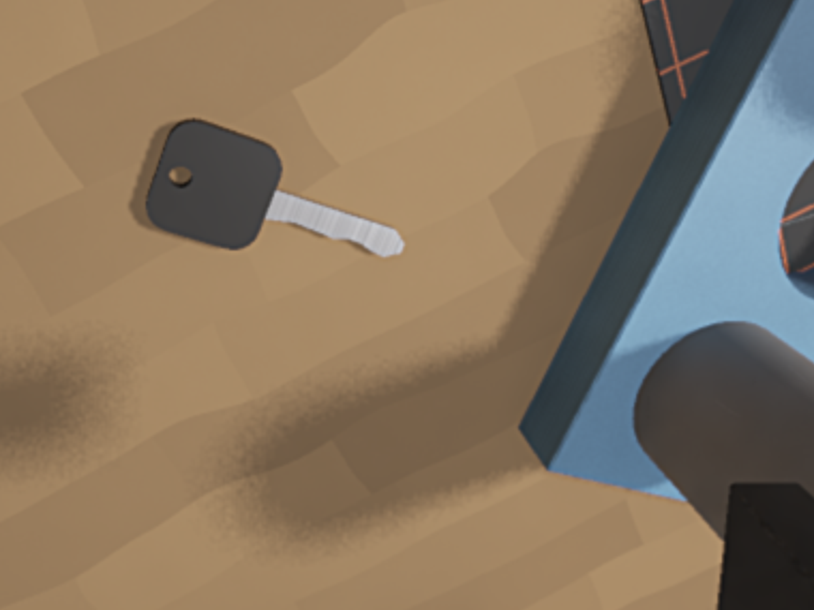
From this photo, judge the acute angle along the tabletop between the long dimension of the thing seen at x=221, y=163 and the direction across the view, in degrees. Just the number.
24
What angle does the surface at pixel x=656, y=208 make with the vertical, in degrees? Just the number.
0
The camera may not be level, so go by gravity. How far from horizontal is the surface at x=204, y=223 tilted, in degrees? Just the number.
0
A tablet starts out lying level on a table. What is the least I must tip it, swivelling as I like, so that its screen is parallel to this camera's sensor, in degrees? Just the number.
30
